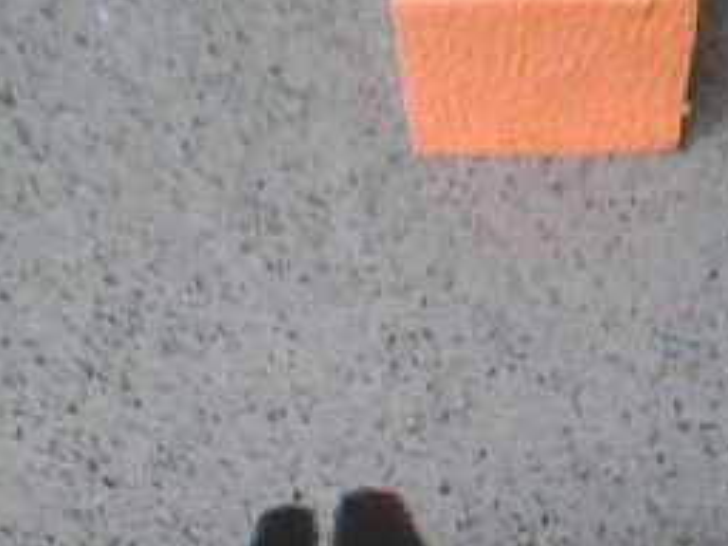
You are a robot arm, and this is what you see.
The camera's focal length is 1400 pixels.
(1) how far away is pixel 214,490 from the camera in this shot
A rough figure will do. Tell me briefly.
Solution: Somewhere near 29 centimeters.
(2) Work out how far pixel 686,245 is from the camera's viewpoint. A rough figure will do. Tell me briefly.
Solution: The depth is 31 centimeters.
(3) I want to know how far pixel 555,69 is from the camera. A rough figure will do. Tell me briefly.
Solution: Pixel 555,69 sits about 29 centimeters away.
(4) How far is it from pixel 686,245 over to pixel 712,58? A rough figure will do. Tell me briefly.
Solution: Roughly 5 centimeters.
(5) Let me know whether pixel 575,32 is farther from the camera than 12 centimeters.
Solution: yes
